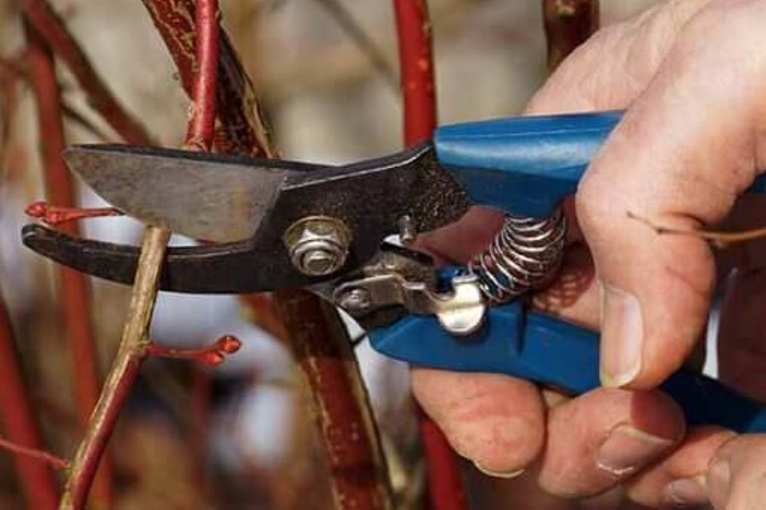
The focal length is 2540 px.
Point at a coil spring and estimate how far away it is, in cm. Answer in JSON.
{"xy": [520, 257], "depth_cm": 55.9}
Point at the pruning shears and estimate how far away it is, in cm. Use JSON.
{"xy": [407, 204], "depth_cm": 54.8}
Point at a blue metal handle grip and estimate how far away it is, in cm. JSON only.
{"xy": [572, 144], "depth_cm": 53.2}
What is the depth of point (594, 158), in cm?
52.7
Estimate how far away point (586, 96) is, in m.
0.578
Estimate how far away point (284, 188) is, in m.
0.537
